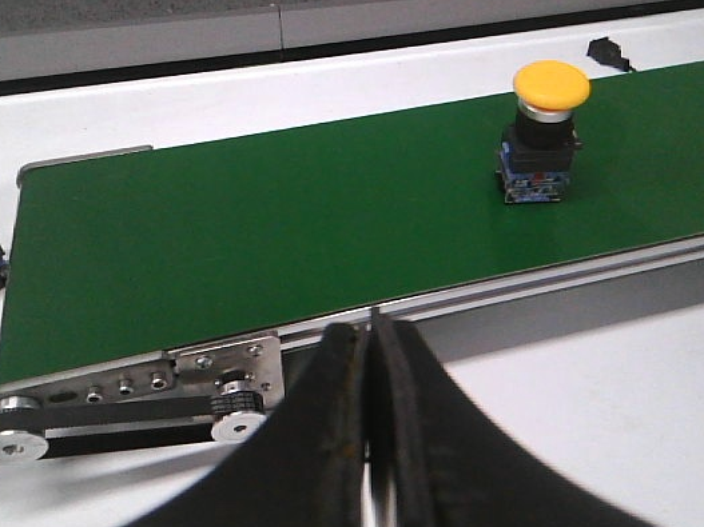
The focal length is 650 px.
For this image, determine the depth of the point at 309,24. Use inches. Approximately 22.2 in.
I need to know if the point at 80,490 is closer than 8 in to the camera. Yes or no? No.
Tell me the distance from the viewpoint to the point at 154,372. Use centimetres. The camera is 31.1 cm from the point at 154,372.
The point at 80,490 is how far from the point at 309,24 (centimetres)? Roughly 40.3 cm.
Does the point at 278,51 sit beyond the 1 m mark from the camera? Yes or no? No.
